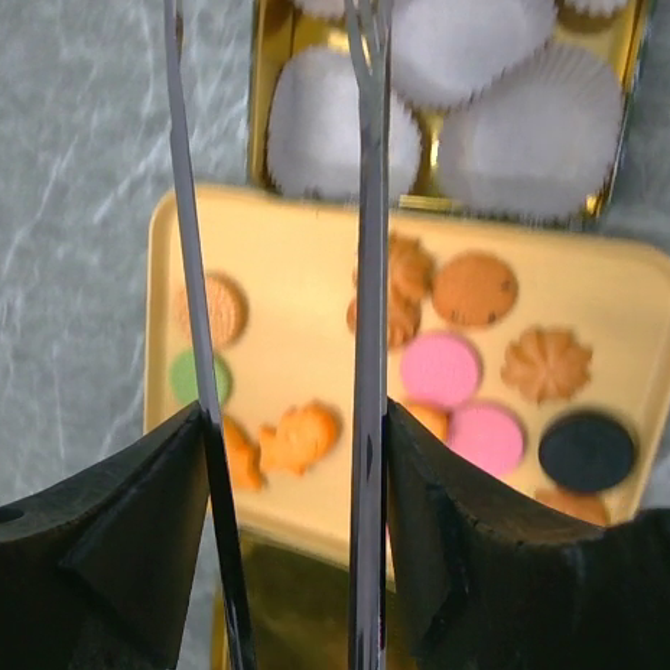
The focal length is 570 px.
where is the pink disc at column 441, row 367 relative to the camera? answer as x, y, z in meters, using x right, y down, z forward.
[0.070, 0.013, 0.317]

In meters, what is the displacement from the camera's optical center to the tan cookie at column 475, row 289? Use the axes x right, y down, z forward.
[0.085, -0.028, 0.299]

